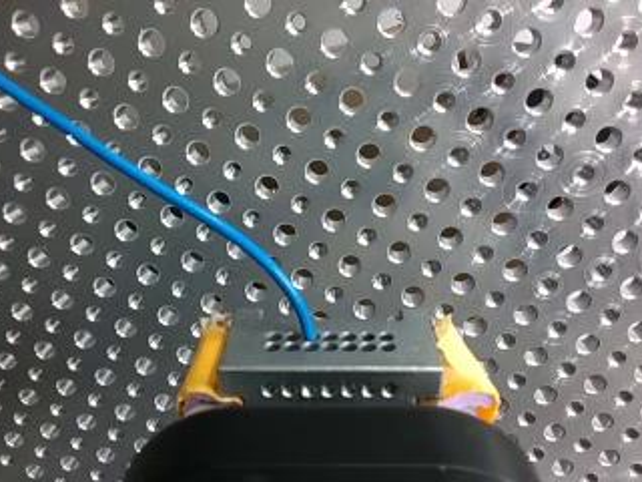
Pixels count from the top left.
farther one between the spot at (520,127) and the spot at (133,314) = spot at (133,314)
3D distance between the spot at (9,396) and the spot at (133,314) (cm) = 8
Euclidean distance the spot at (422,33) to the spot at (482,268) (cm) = 9
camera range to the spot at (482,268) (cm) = 23
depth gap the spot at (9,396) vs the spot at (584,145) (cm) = 6
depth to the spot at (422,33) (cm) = 20
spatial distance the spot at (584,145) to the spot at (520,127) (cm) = 2
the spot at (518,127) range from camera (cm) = 21
